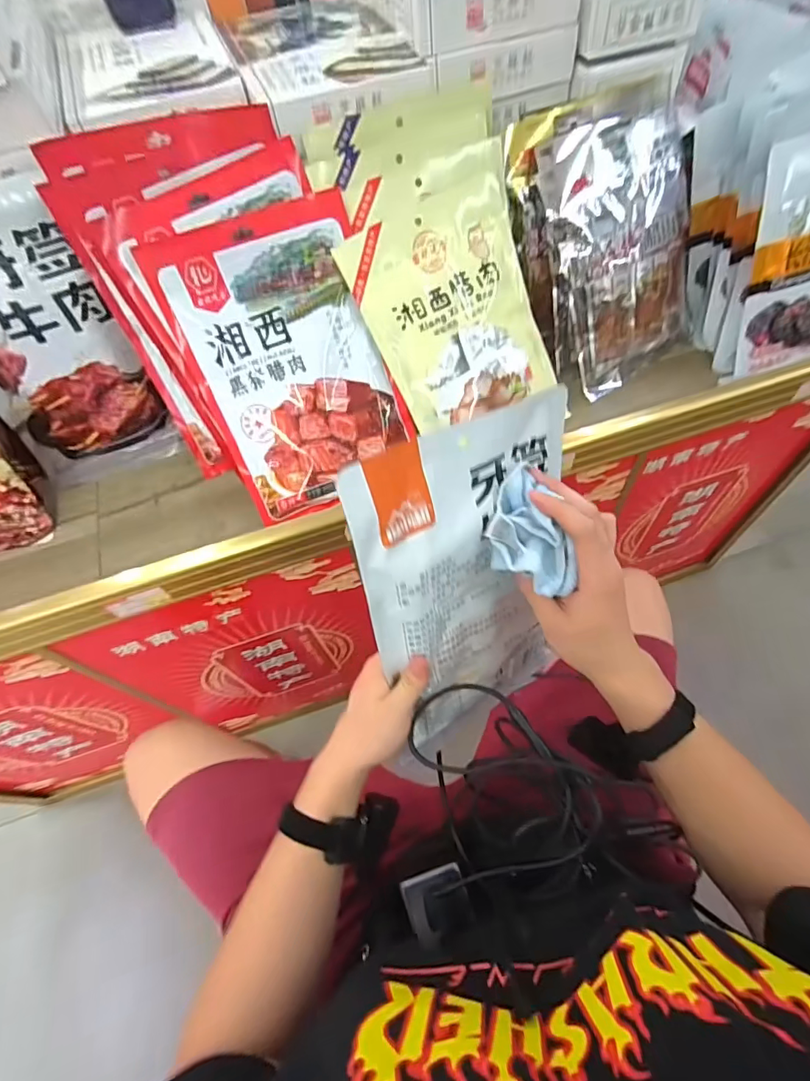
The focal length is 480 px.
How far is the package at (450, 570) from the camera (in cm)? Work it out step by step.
Opposite edges: (562, 387), (421, 746)
True size: about 33.5 cm
Size in the image = sqrt((562 - 421)^2 + (746 - 387)^2) = 386 px
Distance = focal length * true size / size in the image = 480 * 33.5 / 386 = 41.7 cm
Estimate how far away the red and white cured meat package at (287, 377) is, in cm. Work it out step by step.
Opposite edges: (233, 217), (321, 505)
True size: about 34.5 cm
Size in the image = sqrt((321 - 233)^2 + (505 - 217)^2) = 301 px
Distance = focal length * true size / size in the image = 480 * 34.5 / 301 = 55.0 cm
